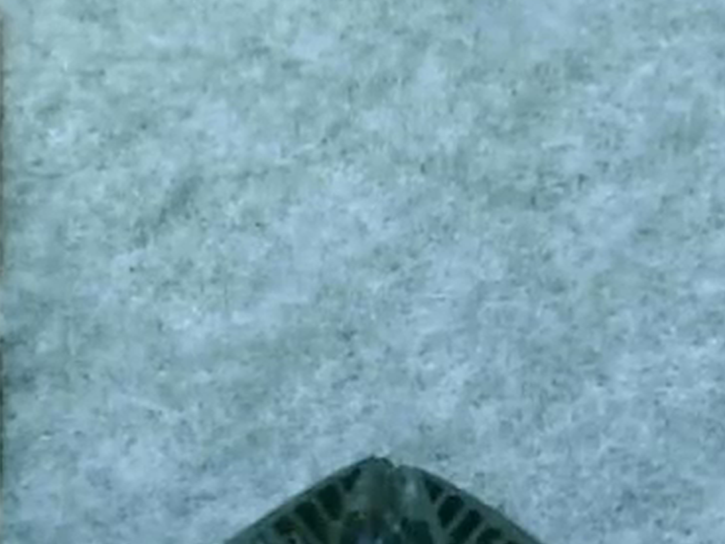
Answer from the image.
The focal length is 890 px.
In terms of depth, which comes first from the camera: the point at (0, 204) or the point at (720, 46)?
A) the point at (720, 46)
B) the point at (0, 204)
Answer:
A) the point at (720, 46)
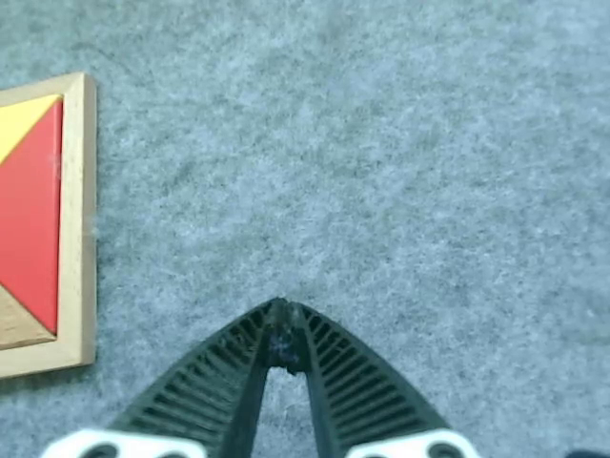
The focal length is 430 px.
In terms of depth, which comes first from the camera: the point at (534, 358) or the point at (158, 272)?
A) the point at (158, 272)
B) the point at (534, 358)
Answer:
B) the point at (534, 358)
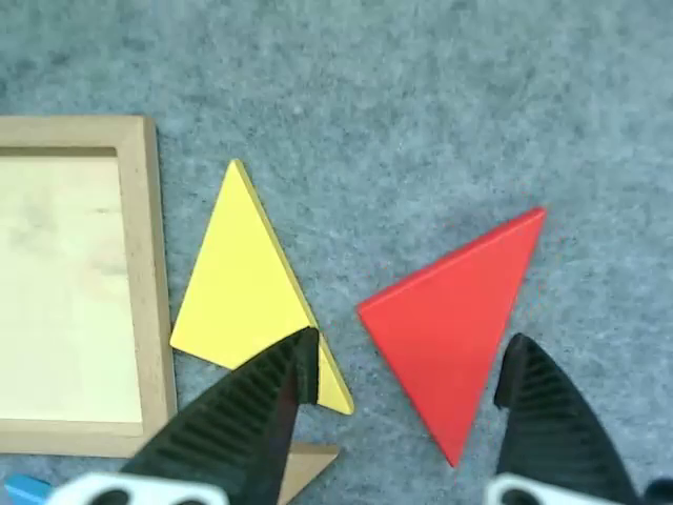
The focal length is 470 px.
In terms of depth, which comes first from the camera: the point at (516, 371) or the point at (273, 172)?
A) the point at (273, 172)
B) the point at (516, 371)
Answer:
B) the point at (516, 371)
